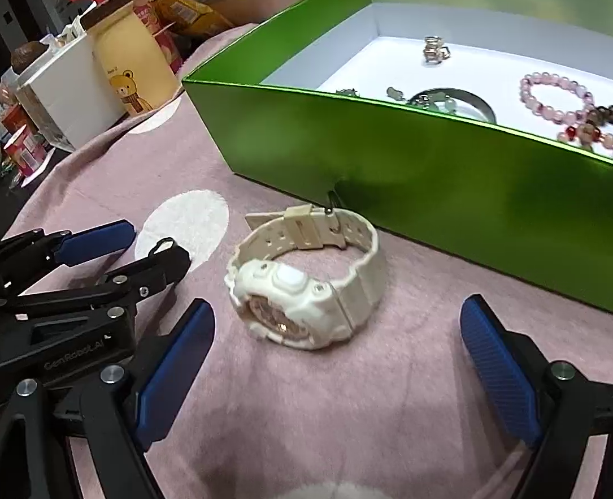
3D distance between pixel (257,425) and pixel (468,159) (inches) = 5
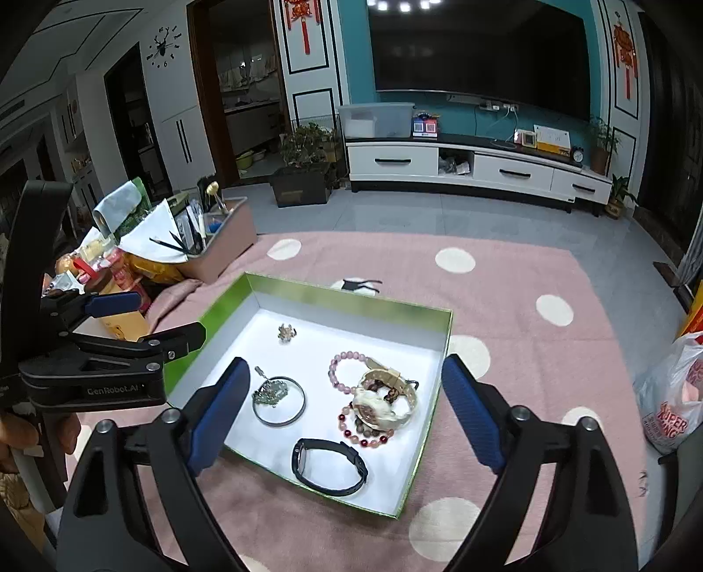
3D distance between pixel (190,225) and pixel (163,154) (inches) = 113
